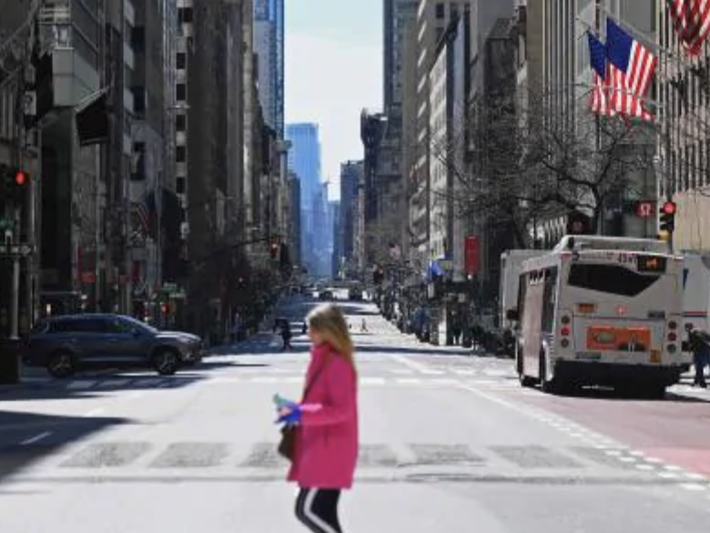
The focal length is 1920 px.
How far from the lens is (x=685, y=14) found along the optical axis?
136 feet

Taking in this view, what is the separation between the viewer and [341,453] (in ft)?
37.1

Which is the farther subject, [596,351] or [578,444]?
[596,351]

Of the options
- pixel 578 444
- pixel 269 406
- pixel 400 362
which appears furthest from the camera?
pixel 400 362

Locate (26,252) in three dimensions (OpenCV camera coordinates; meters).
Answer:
(-8.97, -0.37, 52.26)

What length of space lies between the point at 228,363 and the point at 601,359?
29.7m

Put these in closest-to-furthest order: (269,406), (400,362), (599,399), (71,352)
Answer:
1. (269,406)
2. (599,399)
3. (71,352)
4. (400,362)

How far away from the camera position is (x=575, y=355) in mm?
41483

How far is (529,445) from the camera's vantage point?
79.7 ft

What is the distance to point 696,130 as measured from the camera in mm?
78649

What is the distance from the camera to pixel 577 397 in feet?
135

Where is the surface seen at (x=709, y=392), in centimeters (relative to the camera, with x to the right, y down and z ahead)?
(877, 311, 4755)

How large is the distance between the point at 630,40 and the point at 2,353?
20.6 m

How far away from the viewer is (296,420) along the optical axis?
11.3m

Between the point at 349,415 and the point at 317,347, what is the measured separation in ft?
1.45

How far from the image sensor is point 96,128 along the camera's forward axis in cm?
7663

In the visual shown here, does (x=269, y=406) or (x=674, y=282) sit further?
(x=674, y=282)

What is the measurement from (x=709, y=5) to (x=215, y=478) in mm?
24412

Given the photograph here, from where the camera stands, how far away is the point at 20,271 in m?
74.3

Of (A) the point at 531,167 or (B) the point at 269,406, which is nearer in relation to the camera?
(B) the point at 269,406

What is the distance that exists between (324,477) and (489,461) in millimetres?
10588

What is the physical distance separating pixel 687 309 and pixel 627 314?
1979 centimetres

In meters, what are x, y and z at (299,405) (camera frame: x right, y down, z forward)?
(-0.33, 0.81, 11.18)
